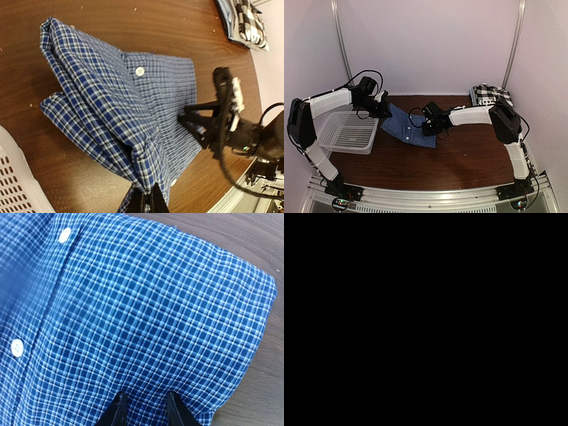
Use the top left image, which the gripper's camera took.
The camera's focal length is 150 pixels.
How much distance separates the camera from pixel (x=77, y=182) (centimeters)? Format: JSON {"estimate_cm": 20.4}
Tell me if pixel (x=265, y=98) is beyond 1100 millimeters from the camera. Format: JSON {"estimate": false}
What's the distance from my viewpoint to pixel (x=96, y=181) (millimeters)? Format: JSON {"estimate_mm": 219}
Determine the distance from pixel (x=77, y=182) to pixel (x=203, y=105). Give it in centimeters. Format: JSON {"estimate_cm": 25.9}
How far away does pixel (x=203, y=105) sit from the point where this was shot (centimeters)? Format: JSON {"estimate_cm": 26.8}
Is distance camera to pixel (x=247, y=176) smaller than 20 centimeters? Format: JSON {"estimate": false}
